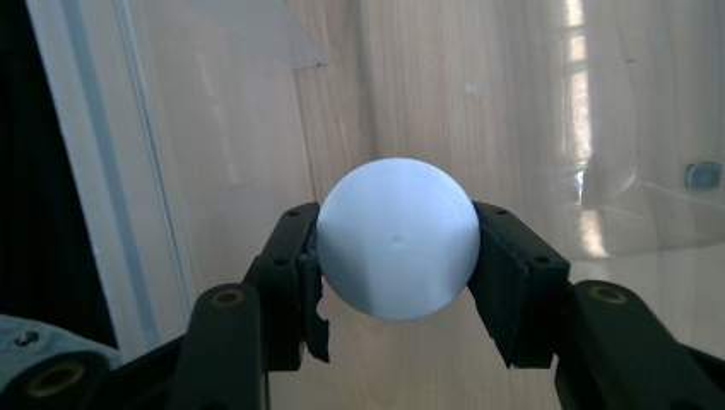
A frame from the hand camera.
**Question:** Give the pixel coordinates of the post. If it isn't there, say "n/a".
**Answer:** n/a

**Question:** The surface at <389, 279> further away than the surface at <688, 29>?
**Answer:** No.

